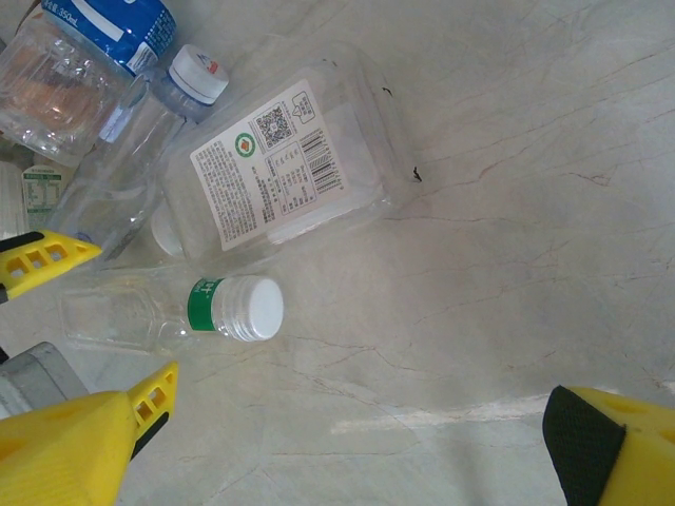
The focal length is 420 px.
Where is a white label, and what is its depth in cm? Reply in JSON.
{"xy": [270, 169], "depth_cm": 21.5}
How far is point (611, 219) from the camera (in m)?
0.196
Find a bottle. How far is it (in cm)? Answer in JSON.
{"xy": [113, 194], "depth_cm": 27.8}
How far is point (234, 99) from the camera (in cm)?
27.7
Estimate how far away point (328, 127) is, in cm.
19.6
